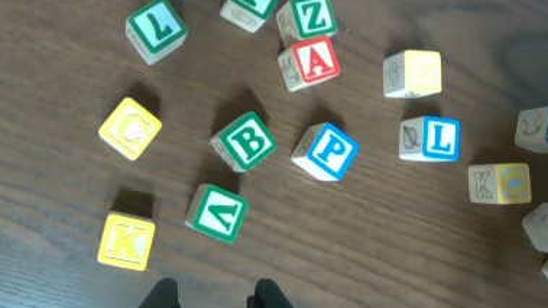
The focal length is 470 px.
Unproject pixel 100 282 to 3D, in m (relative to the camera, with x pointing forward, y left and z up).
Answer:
(0.304, 0.116, -0.086)

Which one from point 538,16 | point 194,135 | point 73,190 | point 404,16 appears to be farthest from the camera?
point 538,16

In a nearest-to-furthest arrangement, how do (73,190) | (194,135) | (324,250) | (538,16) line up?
(73,190), (194,135), (324,250), (538,16)

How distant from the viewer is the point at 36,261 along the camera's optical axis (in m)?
0.29

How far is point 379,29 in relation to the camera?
1.263 ft

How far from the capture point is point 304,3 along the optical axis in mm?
332

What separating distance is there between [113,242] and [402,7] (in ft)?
0.95

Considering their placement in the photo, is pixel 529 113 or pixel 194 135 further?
pixel 529 113

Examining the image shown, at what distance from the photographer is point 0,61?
28.9cm

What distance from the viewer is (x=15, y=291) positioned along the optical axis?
0.29 m

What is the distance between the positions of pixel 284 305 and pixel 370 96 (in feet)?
1.03

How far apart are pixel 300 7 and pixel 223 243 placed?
6.86 inches

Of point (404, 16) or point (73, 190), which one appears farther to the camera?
point (404, 16)

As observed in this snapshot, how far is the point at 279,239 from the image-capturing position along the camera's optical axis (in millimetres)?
348

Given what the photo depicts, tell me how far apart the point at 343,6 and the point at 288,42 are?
0.06 metres

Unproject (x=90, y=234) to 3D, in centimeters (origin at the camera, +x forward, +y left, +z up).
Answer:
(30.4, 12.3, -5.5)

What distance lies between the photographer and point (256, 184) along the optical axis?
344 millimetres

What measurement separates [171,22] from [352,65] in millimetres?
149

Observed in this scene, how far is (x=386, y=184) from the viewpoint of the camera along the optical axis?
0.38 meters

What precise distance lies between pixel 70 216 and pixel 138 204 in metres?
0.05

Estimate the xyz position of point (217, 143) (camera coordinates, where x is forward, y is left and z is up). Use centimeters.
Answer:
(32.0, 3.9, 0.7)

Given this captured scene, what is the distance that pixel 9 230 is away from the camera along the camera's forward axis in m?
0.29

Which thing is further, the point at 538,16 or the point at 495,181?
the point at 538,16
